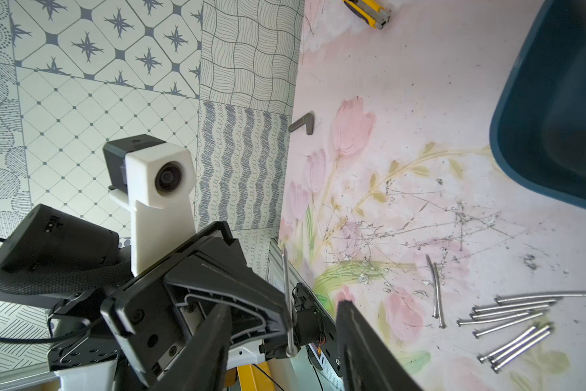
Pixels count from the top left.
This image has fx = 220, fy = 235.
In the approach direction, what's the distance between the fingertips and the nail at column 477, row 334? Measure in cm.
~9.5 centimetres.
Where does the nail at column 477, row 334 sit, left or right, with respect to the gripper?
Right.
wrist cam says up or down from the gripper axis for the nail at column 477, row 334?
Down.
